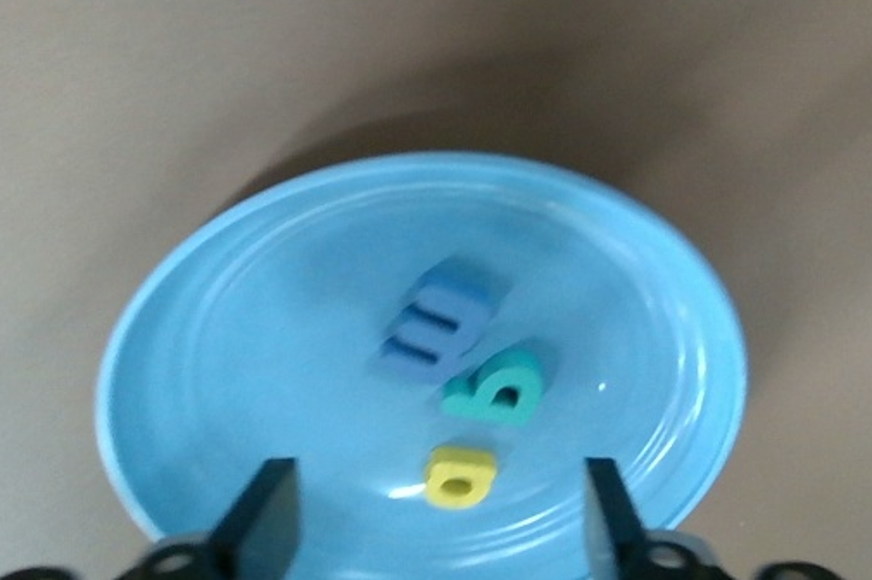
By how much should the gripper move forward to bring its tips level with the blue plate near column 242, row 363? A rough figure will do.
Something like 2 inches.
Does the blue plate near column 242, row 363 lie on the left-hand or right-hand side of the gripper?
Hmm, left.
